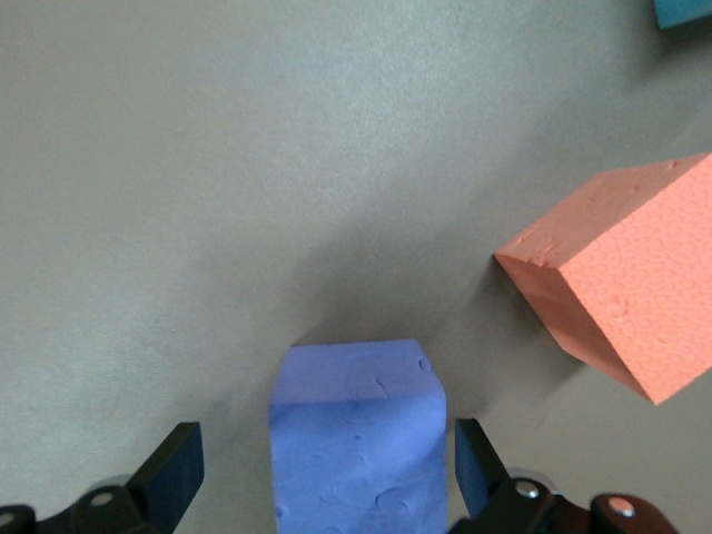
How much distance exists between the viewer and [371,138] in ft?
0.611

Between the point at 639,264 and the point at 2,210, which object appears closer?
the point at 639,264

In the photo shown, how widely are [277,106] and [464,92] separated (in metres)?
0.080

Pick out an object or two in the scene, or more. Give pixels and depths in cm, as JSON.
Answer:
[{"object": "purple block", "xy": [358, 439], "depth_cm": 14.5}, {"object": "orange block", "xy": [624, 288], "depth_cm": 13.7}]

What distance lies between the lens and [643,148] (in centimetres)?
19.0

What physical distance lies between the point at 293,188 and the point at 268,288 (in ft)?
0.151

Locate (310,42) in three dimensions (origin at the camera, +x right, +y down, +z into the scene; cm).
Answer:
(-2.0, -9.5, 18.0)

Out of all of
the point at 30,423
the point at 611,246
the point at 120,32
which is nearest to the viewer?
the point at 611,246

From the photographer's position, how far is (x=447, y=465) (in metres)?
0.211

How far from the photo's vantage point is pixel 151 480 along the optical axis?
0.370ft

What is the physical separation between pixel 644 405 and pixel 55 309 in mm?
282

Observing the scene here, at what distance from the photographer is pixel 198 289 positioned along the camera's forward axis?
0.194 metres

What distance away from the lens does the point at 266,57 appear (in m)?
0.180

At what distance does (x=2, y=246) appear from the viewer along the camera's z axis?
0.190 m

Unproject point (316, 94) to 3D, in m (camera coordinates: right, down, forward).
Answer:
(-0.018, -0.075, 0.183)

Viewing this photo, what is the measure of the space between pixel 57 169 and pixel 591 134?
23.4cm

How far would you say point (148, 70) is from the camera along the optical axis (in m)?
0.180
